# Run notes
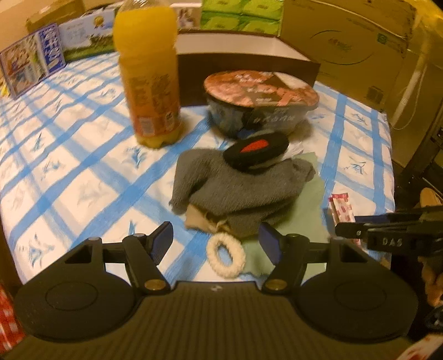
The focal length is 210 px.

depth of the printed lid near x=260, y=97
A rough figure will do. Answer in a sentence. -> Seen from the camera, the printed lid near x=260, y=97 lies at a depth of 289mm.
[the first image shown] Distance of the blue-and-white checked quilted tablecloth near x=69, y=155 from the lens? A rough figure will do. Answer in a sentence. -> The blue-and-white checked quilted tablecloth near x=69, y=155 is at a depth of 304mm.
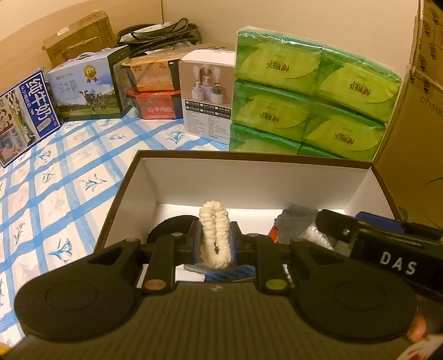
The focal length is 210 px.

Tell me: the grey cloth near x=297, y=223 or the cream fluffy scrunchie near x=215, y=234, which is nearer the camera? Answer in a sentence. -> Between the grey cloth near x=297, y=223 and the cream fluffy scrunchie near x=215, y=234, the one closer to the camera is the cream fluffy scrunchie.
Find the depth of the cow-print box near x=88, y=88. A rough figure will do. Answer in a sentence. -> The distance between the lens and the cow-print box near x=88, y=88 is 488mm.
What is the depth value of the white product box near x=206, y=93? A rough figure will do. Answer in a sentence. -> From the viewpoint of this photo, the white product box near x=206, y=93 is 390mm away.
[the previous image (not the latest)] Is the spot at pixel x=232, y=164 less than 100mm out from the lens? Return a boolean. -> False
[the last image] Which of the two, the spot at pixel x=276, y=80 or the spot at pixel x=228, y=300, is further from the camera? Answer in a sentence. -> Of the spot at pixel x=276, y=80 and the spot at pixel x=228, y=300, the more distant from the viewpoint is the spot at pixel x=276, y=80.
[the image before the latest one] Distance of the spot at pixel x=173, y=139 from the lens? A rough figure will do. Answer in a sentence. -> The z-distance from the camera to the spot at pixel x=173, y=139 is 339mm.
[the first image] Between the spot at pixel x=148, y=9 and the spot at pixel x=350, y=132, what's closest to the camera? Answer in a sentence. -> Between the spot at pixel x=148, y=9 and the spot at pixel x=350, y=132, the one closer to the camera is the spot at pixel x=148, y=9.
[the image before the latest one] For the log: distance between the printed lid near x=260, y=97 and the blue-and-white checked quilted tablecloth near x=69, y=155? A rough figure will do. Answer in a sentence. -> In the real scene, the printed lid near x=260, y=97 and the blue-and-white checked quilted tablecloth near x=69, y=155 are separated by 343mm, point to point.
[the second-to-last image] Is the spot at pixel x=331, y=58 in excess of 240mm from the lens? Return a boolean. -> True
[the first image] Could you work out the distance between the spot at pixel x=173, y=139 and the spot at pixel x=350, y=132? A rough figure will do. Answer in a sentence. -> Measured point to point, the spot at pixel x=173, y=139 and the spot at pixel x=350, y=132 are 395mm apart.
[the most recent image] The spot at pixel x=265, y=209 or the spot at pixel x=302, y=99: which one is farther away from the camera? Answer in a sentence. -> Of the pair the spot at pixel x=265, y=209 and the spot at pixel x=302, y=99, the one farther out is the spot at pixel x=265, y=209.
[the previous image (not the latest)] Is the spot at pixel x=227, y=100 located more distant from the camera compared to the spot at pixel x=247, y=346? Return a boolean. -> True
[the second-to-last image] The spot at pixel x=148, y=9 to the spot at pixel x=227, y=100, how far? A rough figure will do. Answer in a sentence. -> The distance from the spot at pixel x=148, y=9 to the spot at pixel x=227, y=100 is 168mm.
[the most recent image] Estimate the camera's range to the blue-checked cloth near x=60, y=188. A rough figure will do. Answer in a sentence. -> The distance from the camera to the blue-checked cloth near x=60, y=188 is 362mm.
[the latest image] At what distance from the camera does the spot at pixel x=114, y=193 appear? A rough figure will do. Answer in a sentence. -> Seen from the camera, the spot at pixel x=114, y=193 lies at a depth of 358mm.
